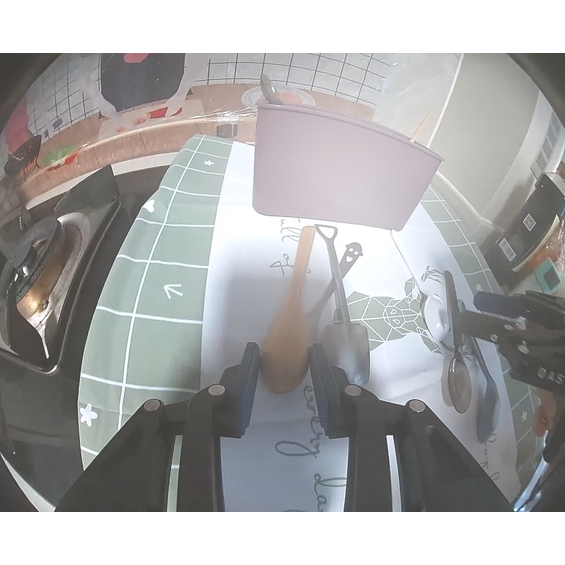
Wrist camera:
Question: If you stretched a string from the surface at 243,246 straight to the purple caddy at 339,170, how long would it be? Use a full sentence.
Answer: The straight-line distance between the surface at 243,246 and the purple caddy at 339,170 is 10.9 centimetres.

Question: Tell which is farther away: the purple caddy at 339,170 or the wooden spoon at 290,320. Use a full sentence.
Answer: In this photo, of the purple caddy at 339,170 and the wooden spoon at 290,320, the more distant one is the purple caddy.

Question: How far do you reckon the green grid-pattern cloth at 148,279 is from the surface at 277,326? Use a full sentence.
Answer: Measured in 3D, the distance from the green grid-pattern cloth at 148,279 to the surface at 277,326 is 10.1 centimetres.

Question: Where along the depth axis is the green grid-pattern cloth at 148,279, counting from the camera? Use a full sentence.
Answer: The z-distance from the camera to the green grid-pattern cloth at 148,279 is 13.8 centimetres.

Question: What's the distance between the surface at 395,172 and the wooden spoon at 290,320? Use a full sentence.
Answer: As the crow flies, the surface at 395,172 to the wooden spoon at 290,320 is 16.8 centimetres.

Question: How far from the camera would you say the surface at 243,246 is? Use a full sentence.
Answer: Along the camera's viewing axis, the surface at 243,246 is 17.8 centimetres out.

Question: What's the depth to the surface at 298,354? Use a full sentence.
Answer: The camera is separated from the surface at 298,354 by 12.0 centimetres.

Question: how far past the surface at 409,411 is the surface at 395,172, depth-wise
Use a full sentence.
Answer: The difference in camera distance, the surface at 395,172 minus the surface at 409,411, is 10.5 centimetres.

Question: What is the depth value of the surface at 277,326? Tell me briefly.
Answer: The surface at 277,326 sits 13.6 centimetres from the camera.

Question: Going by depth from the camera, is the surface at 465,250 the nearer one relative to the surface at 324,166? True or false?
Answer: False.

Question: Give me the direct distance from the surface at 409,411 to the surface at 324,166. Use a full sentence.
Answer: The direct distance between the surface at 409,411 and the surface at 324,166 works out to 18.2 centimetres.

